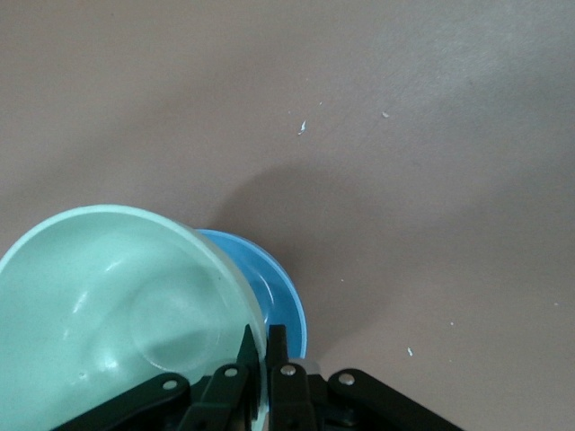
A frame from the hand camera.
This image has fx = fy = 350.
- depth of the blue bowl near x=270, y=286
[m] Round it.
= 0.25
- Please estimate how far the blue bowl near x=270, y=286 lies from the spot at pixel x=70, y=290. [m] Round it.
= 0.12
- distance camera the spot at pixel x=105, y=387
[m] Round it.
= 0.18
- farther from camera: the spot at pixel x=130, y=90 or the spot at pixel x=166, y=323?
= spot at pixel x=130, y=90
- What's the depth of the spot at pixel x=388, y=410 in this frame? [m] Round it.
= 0.09
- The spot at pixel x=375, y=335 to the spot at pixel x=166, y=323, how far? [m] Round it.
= 0.15
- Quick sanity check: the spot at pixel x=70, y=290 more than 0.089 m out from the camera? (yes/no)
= Yes.
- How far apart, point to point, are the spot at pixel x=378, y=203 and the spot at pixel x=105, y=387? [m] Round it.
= 0.20
